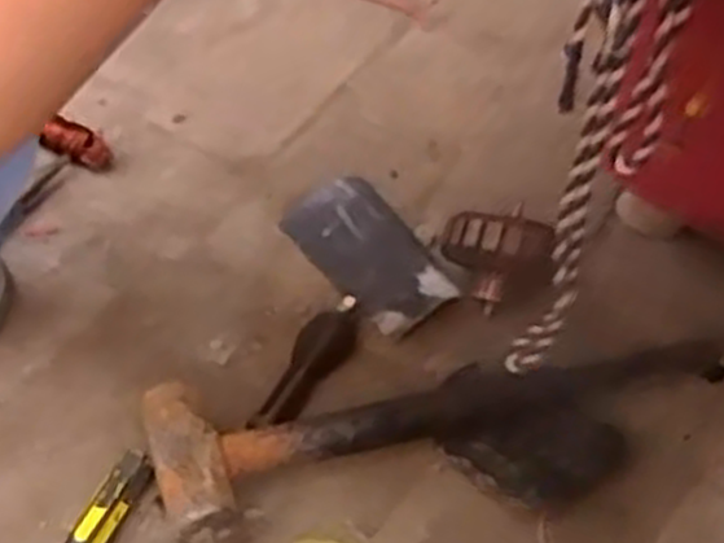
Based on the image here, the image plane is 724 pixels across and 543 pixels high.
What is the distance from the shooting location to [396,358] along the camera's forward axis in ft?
2.112

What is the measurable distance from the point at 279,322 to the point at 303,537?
0.529 ft

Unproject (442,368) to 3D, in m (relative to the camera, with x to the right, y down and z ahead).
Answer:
(0.049, 0.060, 0.640)

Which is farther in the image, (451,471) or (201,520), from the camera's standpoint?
(451,471)

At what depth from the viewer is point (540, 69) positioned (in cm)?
82.7

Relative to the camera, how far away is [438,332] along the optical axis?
65.1 centimetres

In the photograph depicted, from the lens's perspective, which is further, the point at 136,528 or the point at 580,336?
the point at 580,336

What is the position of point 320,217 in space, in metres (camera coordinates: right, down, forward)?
(-0.029, -0.037, 0.714)

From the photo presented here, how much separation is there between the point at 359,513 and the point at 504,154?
32.7 cm

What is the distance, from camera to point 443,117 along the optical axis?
0.817 meters

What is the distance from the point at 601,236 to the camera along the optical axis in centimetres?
73.5

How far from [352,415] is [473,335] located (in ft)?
0.408

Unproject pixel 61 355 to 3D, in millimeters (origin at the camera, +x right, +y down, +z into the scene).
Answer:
(-186, 52, 619)

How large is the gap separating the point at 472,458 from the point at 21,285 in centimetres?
31.4

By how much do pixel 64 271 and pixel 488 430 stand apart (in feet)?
0.979

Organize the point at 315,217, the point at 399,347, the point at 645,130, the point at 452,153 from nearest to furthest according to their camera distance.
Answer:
the point at 645,130 < the point at 399,347 < the point at 315,217 < the point at 452,153

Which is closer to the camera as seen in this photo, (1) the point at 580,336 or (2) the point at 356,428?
(2) the point at 356,428

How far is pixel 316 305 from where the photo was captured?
0.672 metres

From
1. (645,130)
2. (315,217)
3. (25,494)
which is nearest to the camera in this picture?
(645,130)

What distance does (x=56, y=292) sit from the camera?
65.9 cm

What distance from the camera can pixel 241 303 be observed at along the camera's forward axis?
2.204 ft

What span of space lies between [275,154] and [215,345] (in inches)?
7.30

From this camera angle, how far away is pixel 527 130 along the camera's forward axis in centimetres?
78.9
